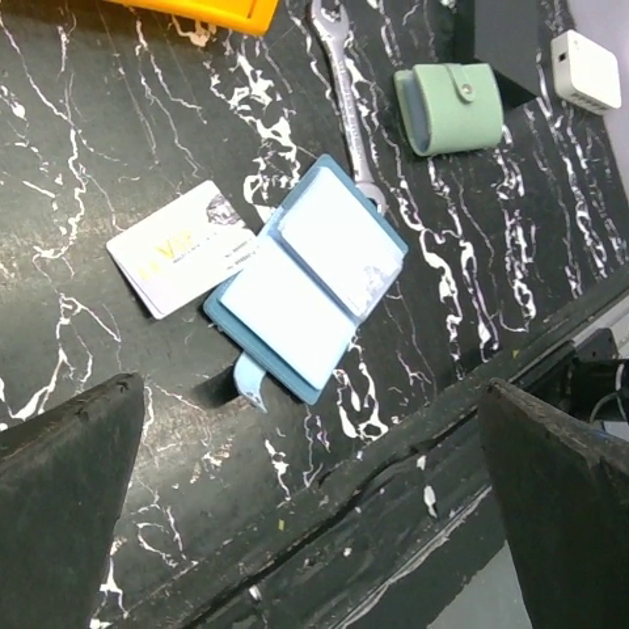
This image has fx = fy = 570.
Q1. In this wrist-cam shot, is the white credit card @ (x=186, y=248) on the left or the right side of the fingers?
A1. left

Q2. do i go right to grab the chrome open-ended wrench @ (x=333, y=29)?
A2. yes

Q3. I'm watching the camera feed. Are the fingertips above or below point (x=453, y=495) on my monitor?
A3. above

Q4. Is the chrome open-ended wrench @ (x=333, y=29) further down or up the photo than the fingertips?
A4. up

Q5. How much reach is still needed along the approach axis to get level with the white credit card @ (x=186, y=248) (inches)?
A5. 7.1 inches

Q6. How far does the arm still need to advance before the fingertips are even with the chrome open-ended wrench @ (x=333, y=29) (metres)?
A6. 0.386 metres

